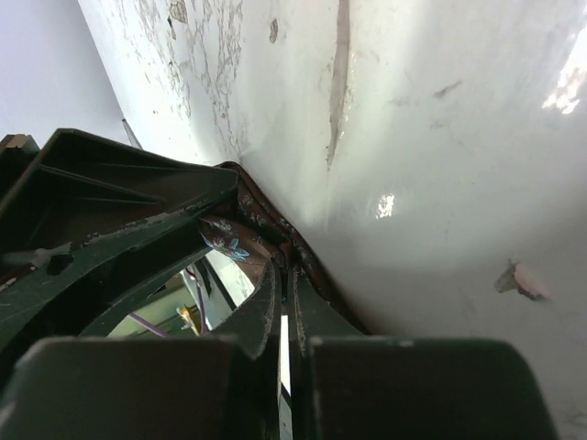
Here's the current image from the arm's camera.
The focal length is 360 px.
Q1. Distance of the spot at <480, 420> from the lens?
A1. 2.9 centimetres

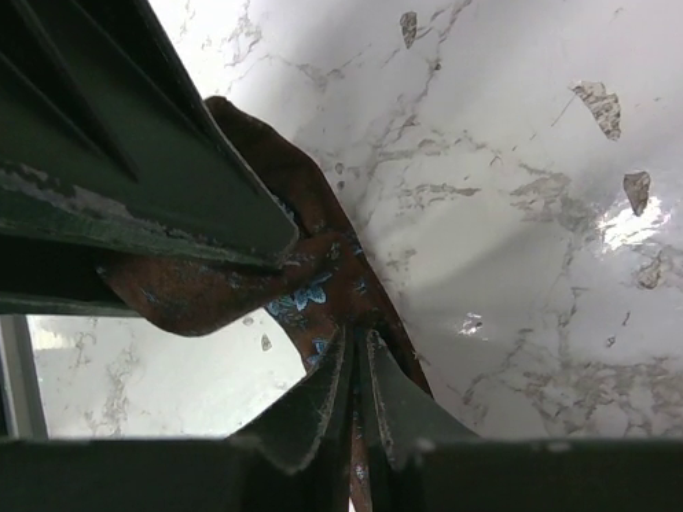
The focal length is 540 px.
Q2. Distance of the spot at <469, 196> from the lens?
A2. 13.9 centimetres

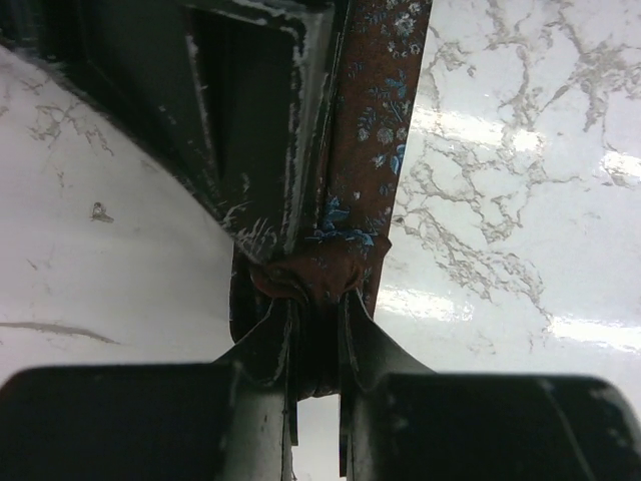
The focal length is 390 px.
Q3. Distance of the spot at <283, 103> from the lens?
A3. 8.2 centimetres

